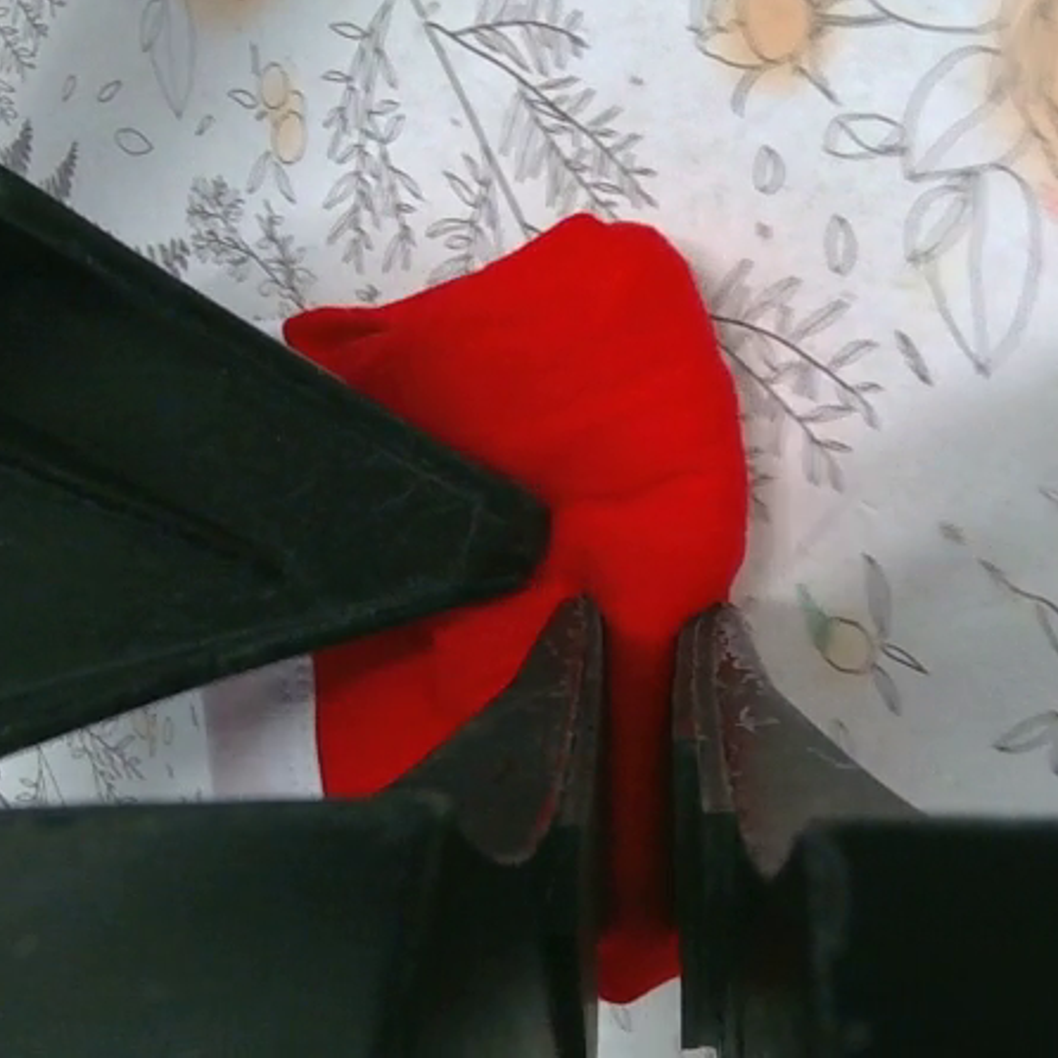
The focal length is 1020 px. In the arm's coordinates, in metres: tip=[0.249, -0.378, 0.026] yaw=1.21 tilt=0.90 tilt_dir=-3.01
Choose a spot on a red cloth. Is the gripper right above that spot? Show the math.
Red cloth: pixel (546, 359)
Going straight down, the gripper lands at: (705, 610)
Gap right in the picture ~ -0.014 m
Gap up in the picture ~ 0.039 m
Picture right, in the arm's axes = (cos(yaw), sin(yaw)) = (cos(1.21), sin(1.21)) = (0.353, 0.936)
Picture up, in the arm's axes = (-sin(yaw), cos(yaw)) = (-0.936, 0.353)
Move = gap right * picture right + gap up * picture up = -0.014 * (0.353, 0.936) + 0.039 * (-0.936, 0.353) = (-0.041, 0.001) m
Target = tip + move = (0.249, -0.378) + (-0.041, 0.001) = (0.208, -0.377) m
Distance to move = sqrt((-0.041)**2 + 0.001**2) = 0.041 m
Lined up (within 0.02 m)? 0.041 >= 0.02, so no
